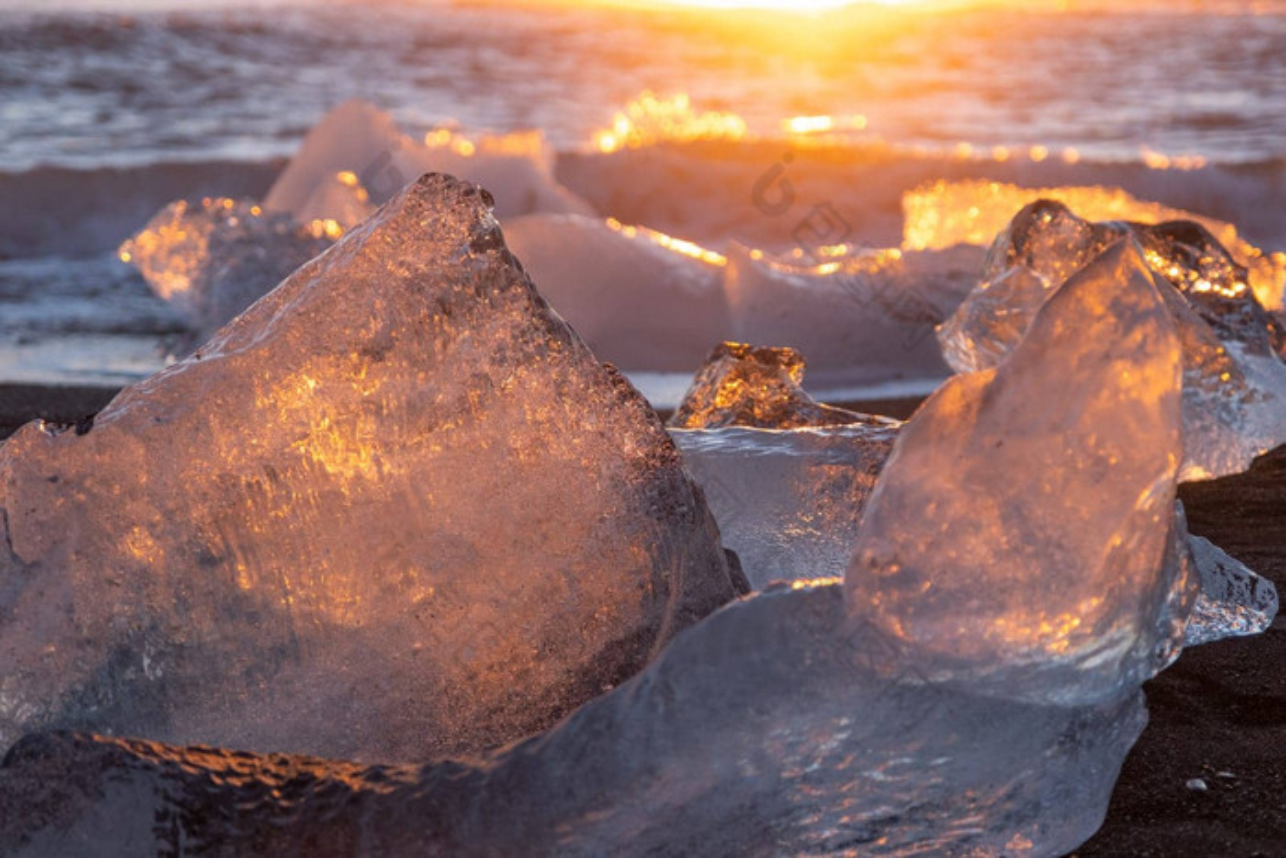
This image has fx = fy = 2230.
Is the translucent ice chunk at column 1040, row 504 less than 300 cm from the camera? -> Yes
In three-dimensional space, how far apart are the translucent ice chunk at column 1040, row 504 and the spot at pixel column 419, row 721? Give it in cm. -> approx 56 cm
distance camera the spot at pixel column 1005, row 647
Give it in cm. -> It's 181 cm away.
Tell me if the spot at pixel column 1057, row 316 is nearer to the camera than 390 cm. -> Yes
